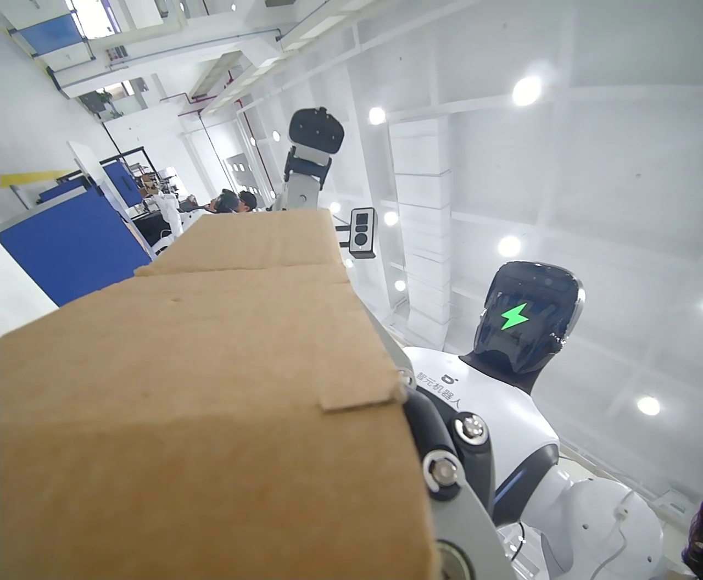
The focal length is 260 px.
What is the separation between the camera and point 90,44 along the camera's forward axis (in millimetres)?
3824

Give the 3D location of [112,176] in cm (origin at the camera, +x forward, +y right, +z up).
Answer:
(217.4, -200.9, 105.4)

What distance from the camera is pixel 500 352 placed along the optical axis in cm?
50.9

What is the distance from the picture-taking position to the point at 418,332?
7.058 metres

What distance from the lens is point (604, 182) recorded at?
3.286 metres

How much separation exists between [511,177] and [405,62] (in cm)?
262.3

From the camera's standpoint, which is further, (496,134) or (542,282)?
(496,134)

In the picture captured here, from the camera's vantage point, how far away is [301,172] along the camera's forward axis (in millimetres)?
306

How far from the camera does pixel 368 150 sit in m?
5.521

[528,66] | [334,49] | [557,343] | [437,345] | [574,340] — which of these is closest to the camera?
[557,343]

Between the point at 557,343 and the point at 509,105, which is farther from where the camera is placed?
the point at 509,105

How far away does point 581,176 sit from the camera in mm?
3449

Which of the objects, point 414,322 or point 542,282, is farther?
point 414,322

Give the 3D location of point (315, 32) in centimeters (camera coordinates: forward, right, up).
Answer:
(456.0, -49.5, 488.5)

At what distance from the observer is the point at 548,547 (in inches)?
12.20

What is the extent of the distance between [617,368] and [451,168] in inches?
175.44

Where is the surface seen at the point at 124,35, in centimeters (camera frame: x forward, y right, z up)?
(394.7, -372.2, 447.6)

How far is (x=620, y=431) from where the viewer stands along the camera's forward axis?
172.32 inches

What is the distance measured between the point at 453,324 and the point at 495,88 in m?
4.743

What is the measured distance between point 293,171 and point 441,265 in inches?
222.88

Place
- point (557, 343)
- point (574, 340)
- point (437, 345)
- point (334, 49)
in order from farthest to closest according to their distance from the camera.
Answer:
point (437, 345), point (334, 49), point (574, 340), point (557, 343)

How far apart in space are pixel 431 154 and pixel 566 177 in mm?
2051

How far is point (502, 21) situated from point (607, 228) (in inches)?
124.91
